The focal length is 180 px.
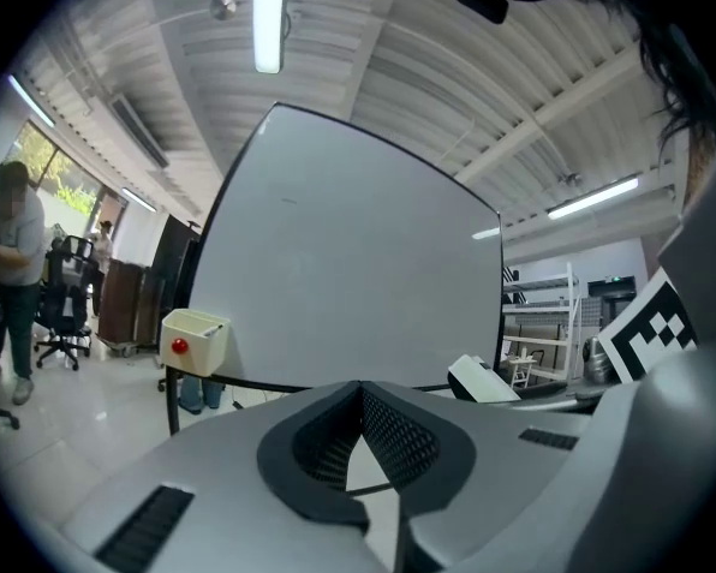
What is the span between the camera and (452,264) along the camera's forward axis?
644 mm

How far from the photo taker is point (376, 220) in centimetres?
53.9

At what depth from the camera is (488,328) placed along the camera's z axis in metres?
0.71

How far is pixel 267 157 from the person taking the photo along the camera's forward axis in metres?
0.43

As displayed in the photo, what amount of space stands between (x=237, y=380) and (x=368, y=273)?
17.66 inches

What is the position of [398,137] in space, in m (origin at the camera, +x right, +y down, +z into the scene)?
(0.433, -1.663, 1.669)

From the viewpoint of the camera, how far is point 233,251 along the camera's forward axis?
15.60 inches

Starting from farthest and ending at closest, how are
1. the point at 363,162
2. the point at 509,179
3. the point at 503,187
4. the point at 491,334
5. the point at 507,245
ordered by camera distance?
1. the point at 507,245
2. the point at 503,187
3. the point at 509,179
4. the point at 491,334
5. the point at 363,162

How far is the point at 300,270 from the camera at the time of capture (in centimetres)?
45.2

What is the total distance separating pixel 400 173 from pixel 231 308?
0.68m

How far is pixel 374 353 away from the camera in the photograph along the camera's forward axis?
0.51 meters

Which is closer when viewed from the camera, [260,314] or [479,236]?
[260,314]

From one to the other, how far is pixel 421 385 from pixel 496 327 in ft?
1.68

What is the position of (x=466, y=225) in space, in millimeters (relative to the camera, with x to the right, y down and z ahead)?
(472, -271, 698)

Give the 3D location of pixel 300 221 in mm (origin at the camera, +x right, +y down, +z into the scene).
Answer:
(-152, -173, 459)

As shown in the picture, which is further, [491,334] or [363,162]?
[491,334]

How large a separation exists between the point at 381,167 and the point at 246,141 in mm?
439

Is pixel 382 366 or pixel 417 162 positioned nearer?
pixel 382 366

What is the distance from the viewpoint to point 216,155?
5.821 feet

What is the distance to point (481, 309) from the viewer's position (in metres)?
0.70

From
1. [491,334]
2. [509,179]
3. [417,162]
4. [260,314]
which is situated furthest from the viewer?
[509,179]

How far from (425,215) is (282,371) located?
676mm

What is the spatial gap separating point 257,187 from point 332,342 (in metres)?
0.46
